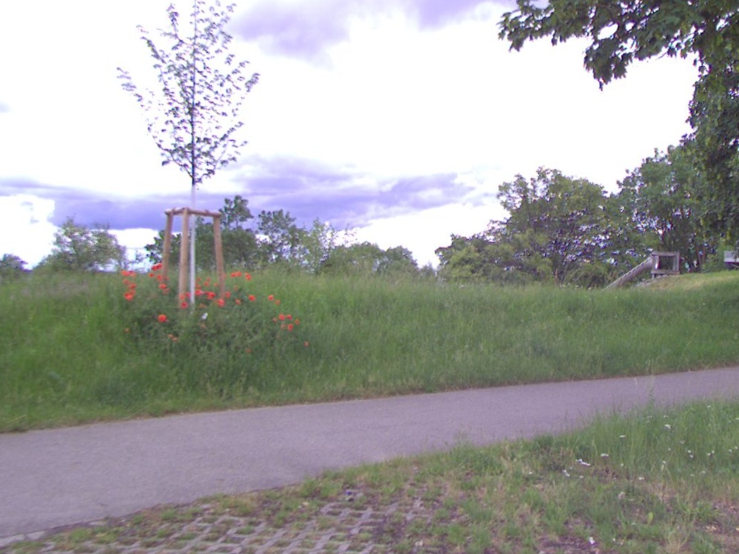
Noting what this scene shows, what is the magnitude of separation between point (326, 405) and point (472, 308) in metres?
5.67

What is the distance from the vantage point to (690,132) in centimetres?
1944

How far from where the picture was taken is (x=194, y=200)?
10.1 metres

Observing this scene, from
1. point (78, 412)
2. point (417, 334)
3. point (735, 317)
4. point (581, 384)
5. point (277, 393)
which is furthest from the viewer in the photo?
point (735, 317)

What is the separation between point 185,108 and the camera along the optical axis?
998 cm

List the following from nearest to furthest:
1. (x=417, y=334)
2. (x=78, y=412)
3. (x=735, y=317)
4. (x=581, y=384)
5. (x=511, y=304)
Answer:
(x=78, y=412)
(x=581, y=384)
(x=417, y=334)
(x=511, y=304)
(x=735, y=317)

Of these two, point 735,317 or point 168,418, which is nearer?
point 168,418

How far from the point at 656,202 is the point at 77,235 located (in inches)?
1836

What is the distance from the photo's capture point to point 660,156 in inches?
2811

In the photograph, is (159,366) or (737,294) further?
(737,294)

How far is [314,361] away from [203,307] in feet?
5.17

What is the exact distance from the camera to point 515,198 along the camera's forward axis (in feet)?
217

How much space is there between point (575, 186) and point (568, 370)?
191 feet

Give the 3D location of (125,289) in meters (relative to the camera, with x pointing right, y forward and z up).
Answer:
(-2.93, 9.71, -0.15)

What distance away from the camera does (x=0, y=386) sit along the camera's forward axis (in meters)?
7.91

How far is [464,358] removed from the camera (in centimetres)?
1047

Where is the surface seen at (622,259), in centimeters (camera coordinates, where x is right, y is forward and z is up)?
(2327, 6725, 162)

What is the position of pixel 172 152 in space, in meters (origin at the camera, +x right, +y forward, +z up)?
(-2.37, 9.70, 1.46)

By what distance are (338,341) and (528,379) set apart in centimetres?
275

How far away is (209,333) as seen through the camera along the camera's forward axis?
9.38 m

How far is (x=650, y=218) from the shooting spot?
73902 millimetres

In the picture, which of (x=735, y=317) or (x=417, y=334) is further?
(x=735, y=317)

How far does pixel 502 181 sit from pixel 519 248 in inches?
239
